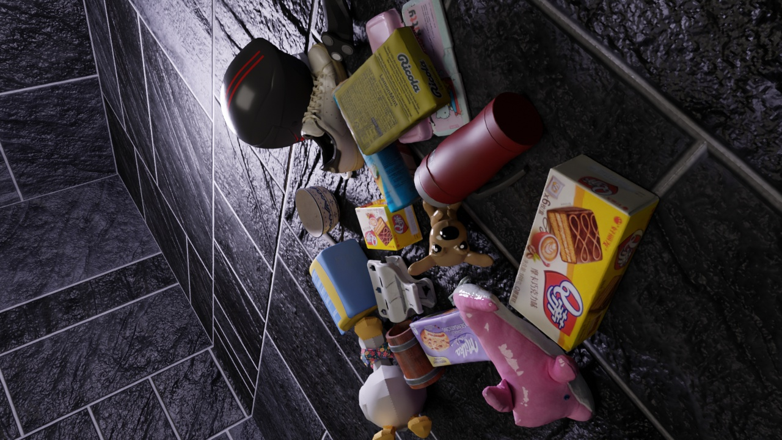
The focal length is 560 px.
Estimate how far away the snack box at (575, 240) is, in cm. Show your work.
Edge pixels: (612, 171), (536, 327)
Actual size ≈ 21.6 cm
Size in the image = √((612 - 536)² + (327 - 171)²) = 174 px
Distance = focal length · actual size / size in the image = 560 · 21.6 / 174 = 69.5 cm
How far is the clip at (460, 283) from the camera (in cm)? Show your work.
Edge pixels: (469, 275), (450, 302)
Actual size ≈ 5.6 cm
Size in the image = √((469 - 450)² + (302 - 275)²) = 33 px
Distance = focal length · actual size / size in the image = 560 · 5.6 / 33 = 95.0 cm
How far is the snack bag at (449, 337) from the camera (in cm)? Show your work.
Edge pixels: (410, 323), (489, 360)
Actual size ≈ 15.0 cm
Size in the image = √((489 - 410)² + (360 - 323)²) = 87 px
Distance = focal length · actual size / size in the image = 560 · 15.0 / 87 = 96.6 cm
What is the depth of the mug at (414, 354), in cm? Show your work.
Edge pixels: (392, 327), (430, 384)
Actual size ≈ 13.6 cm
Size in the image = √((430 - 392)² + (384 - 327)²) = 69 px
Distance = focal length · actual size / size in the image = 560 · 13.6 / 69 = 110.4 cm
